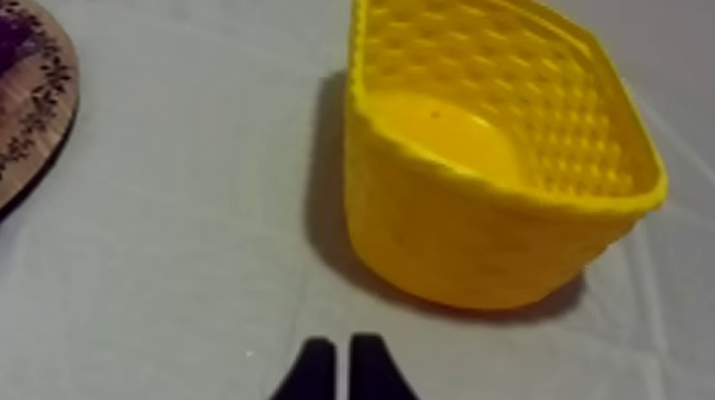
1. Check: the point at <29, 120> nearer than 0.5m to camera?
Yes.
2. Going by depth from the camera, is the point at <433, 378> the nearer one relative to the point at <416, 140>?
Yes.
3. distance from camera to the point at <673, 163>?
Roughly 0.551m.
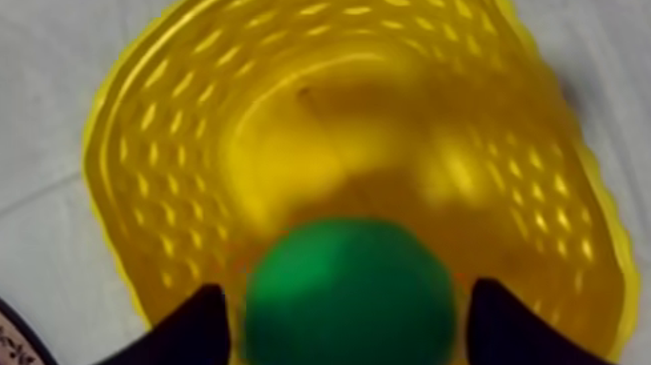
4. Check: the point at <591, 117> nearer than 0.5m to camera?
Yes.
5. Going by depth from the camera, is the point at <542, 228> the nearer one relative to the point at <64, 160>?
Yes.
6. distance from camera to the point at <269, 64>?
Roughly 0.270m.
